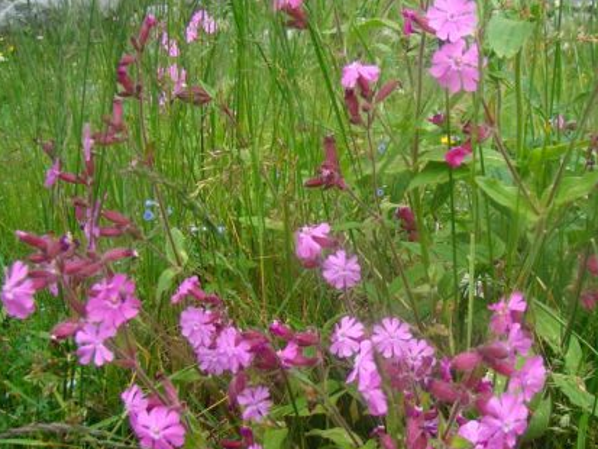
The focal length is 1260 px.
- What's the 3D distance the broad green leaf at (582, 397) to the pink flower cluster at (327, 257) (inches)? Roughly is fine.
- about 6 in
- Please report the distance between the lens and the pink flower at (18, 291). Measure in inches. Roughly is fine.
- about 22 in
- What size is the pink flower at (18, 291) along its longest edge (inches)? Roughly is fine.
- about 1 in
